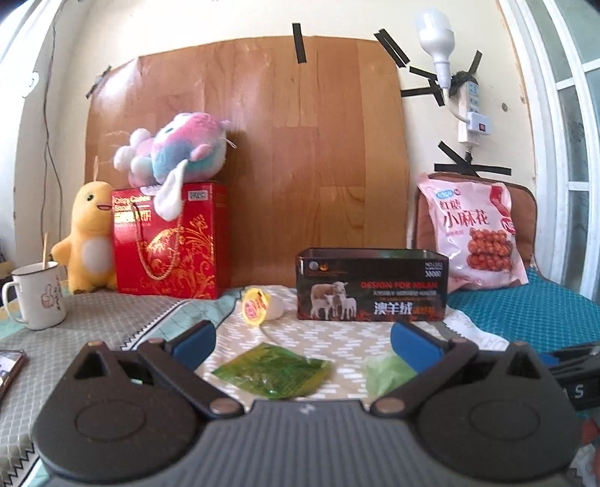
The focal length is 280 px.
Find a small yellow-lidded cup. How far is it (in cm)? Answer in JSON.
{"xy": [259, 307], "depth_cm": 33.6}
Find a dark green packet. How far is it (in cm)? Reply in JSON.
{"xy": [272, 371], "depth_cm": 22.1}
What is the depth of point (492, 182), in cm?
51.3
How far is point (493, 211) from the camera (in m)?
0.457
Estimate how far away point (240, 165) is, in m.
0.514
